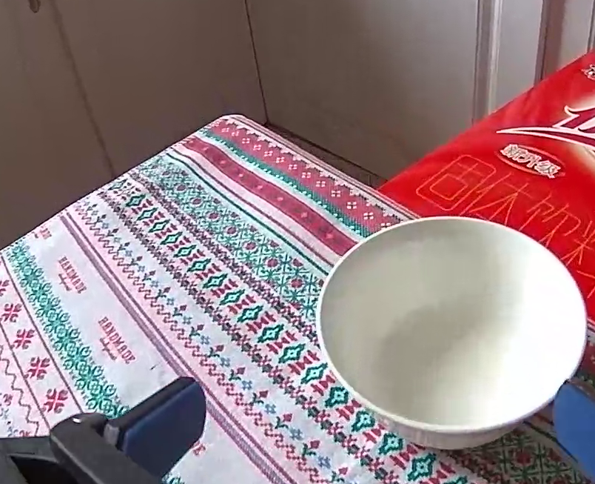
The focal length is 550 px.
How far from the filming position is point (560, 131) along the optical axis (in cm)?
39.1

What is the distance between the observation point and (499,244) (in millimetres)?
244

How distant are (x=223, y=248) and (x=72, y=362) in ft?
0.382

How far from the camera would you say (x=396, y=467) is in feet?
0.737

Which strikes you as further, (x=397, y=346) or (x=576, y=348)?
(x=397, y=346)

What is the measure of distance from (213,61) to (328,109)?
0.256 meters

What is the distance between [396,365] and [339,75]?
0.814 meters

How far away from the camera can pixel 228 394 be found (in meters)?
0.264

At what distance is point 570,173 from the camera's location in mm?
355

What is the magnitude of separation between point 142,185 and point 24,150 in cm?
61.9

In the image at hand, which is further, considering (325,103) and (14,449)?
(325,103)

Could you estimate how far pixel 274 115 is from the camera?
4.030 feet

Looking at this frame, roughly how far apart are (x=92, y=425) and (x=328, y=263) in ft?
0.731

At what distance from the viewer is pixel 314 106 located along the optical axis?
42.97 inches

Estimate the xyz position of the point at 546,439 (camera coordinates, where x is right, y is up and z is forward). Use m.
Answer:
(0.108, -0.089, 0.216)

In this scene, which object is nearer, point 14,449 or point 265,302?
point 14,449

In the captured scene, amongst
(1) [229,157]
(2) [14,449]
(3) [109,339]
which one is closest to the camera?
(2) [14,449]

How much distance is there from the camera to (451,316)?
0.260 metres

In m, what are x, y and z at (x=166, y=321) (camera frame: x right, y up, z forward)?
(-0.075, -0.044, 0.304)

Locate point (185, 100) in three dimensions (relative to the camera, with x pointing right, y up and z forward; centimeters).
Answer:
(-23.0, 28.2, 107.2)

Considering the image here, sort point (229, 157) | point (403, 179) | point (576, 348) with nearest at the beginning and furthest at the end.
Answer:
point (576, 348) < point (403, 179) < point (229, 157)

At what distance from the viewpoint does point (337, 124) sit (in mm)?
1071

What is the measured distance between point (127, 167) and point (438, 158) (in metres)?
0.802
